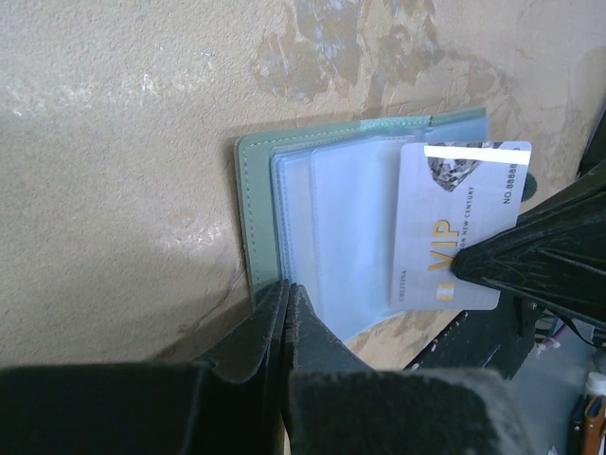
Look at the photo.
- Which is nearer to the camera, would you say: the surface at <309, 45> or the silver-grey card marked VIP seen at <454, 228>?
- the surface at <309, 45>
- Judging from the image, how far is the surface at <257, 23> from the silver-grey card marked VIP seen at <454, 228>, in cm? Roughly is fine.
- 12 centimeters
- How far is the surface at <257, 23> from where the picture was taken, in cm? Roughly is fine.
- 13 centimeters
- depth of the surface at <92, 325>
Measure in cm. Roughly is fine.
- 11 centimeters
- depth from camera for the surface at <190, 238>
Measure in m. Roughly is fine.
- 0.12 meters
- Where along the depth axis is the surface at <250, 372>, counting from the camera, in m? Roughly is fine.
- 0.07 meters
